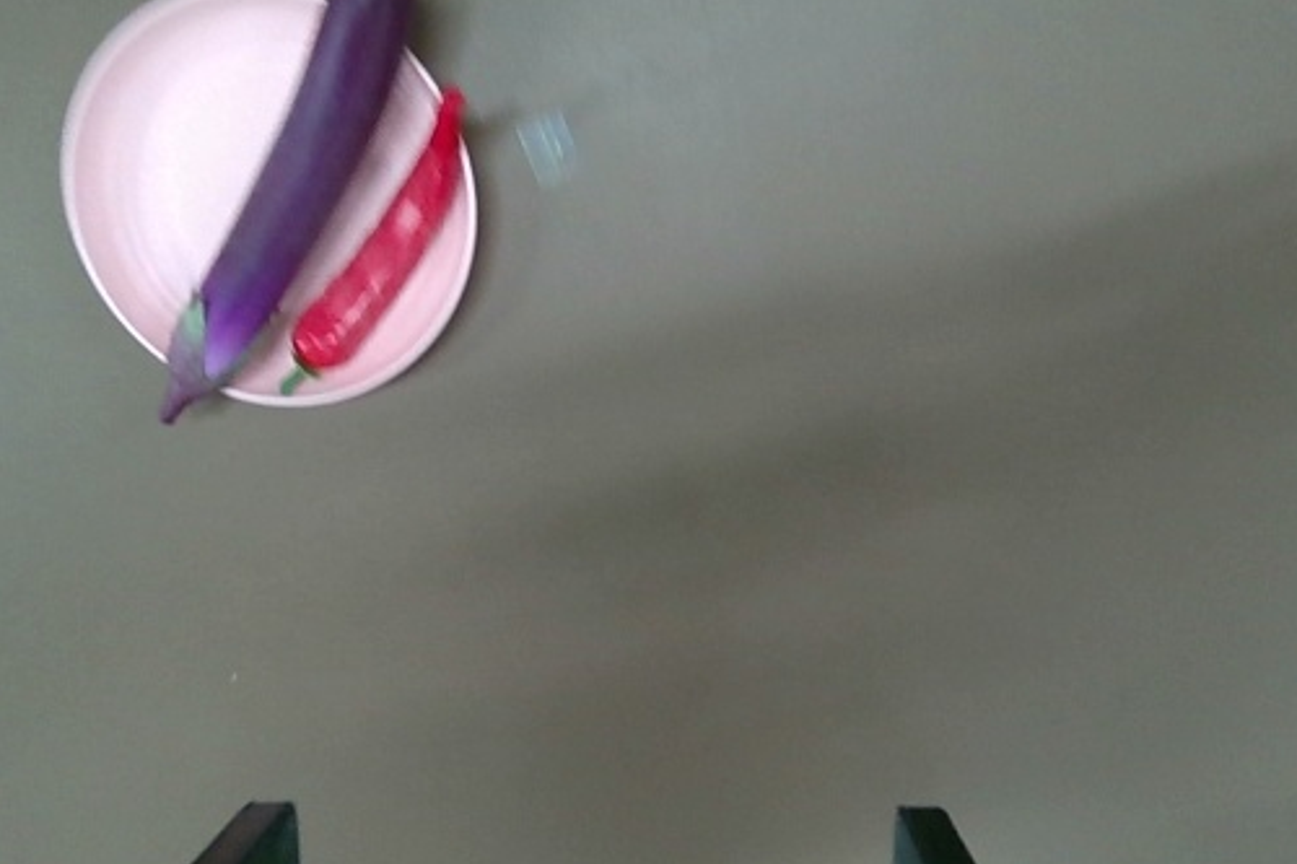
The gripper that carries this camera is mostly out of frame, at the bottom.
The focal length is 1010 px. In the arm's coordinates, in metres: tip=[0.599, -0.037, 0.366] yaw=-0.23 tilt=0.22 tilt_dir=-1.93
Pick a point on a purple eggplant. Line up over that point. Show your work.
Purple eggplant: at (341, 97)
Where the gripper would land: (663, 350)
Gap right in the image ≈ -0.136 m
Gap up in the image ≈ 0.124 m
Image right, in the arm's axes = (cos(yaw), sin(yaw)) = (cos(-0.23), sin(-0.23)) = (0.974, -0.228)
Image up, in the arm's axes = (-sin(yaw), cos(yaw)) = (0.228, 0.974)
Move = gap right × image right + gap up × image up = -0.136 × (0.974, -0.228) + 0.124 × (0.228, 0.974) = (-0.104, 0.152) m
Goal = tip + move = (0.599, -0.037) + (-0.104, 0.152) = (0.495, 0.115) m
Distance to move = √((-0.104)² + 0.152²) = 0.184 m
Lined up already (within 0.02 m)? 0.184 ≥ 0.02, so no
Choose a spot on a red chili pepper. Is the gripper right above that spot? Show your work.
Red chili pepper: at (359, 294)
Where the gripper would land: (663, 350)
Gap right in the image ≈ -0.146 m
Gap up in the image ≈ 0.035 m
Image right, in the arm's axes = (cos(yaw), sin(yaw)) = (cos(-0.23), sin(-0.23)) = (0.974, -0.228)
Image up, in the arm's axes = (-sin(yaw), cos(yaw)) = (0.228, 0.974)
Move = gap right × image right + gap up × image up = -0.146 × (0.974, -0.228) + 0.035 × (0.228, 0.974) = (-0.134, 0.067) m
Goal = tip + move = (0.599, -0.037) + (-0.134, 0.067) = (0.465, 0.030) m
Distance to move = √((-0.134)² + 0.067²) = 0.150 m
Lined up (within 0.02 m)? 0.150 ≥ 0.02, so no
